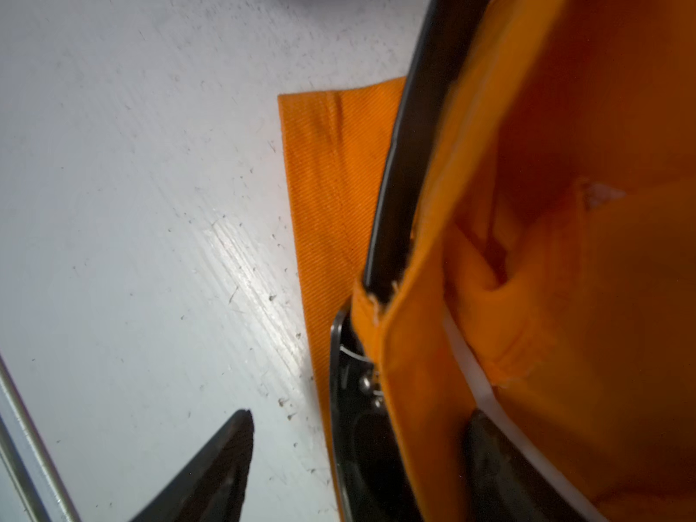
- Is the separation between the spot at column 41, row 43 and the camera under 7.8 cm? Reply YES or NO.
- NO
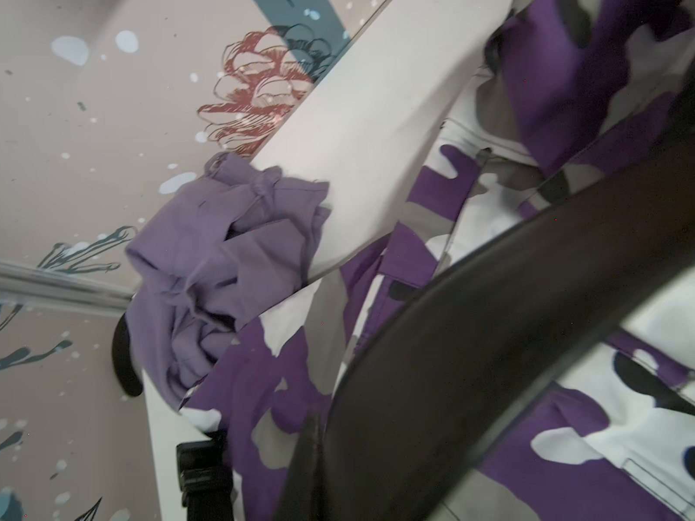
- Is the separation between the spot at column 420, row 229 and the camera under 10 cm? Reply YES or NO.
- NO
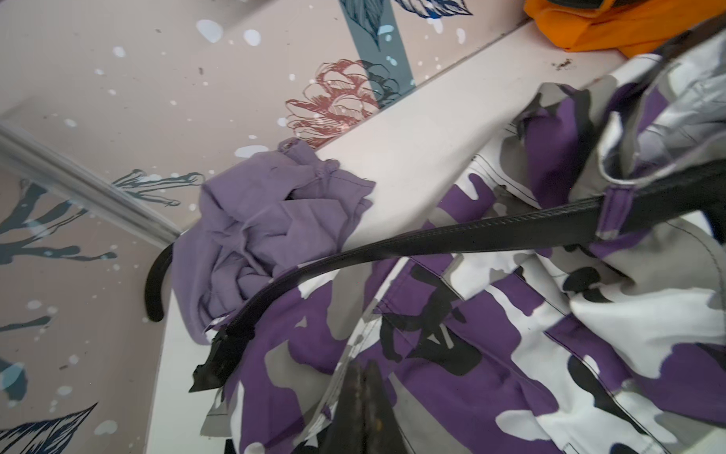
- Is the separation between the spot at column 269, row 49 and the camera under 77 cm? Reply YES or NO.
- YES
